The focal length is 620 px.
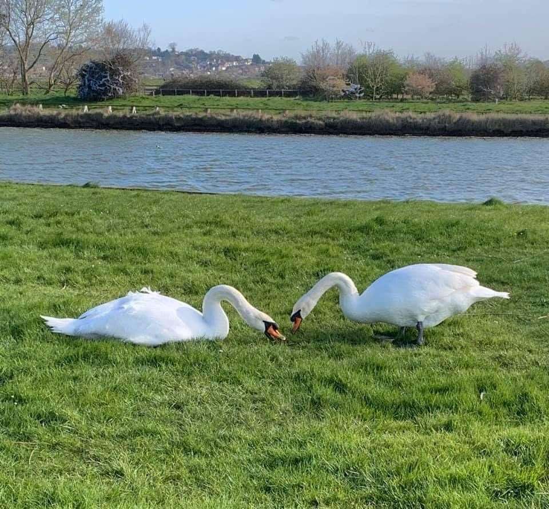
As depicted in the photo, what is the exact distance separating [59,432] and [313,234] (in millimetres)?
7342

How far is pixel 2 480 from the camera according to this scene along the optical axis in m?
3.66

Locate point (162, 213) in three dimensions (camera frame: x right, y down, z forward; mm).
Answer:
(-2300, -853, 12688)

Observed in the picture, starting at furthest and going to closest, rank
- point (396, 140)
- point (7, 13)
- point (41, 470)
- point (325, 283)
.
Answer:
1. point (7, 13)
2. point (396, 140)
3. point (325, 283)
4. point (41, 470)

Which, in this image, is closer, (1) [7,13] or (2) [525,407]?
(2) [525,407]

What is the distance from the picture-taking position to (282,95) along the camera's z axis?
243 feet

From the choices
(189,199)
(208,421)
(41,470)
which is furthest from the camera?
(189,199)

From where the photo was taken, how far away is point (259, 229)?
11289 mm

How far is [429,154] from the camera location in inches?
1398

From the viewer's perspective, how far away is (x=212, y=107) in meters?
58.1

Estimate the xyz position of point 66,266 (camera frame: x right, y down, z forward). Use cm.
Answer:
(-302, 17, 895)

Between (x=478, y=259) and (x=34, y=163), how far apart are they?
23.8m

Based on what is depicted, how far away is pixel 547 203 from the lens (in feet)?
64.6

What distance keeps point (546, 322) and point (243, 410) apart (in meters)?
4.05

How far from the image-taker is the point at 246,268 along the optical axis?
359 inches

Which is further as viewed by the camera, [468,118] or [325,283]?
[468,118]

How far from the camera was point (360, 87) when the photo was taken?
73562 millimetres

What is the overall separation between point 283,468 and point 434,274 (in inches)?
131

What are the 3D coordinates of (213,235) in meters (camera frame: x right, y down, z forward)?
(-1.08, -0.34, 10.84)

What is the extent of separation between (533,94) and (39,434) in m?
73.7

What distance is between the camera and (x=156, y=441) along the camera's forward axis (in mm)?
4234

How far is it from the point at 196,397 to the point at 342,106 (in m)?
56.9

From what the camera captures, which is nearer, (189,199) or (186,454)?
(186,454)
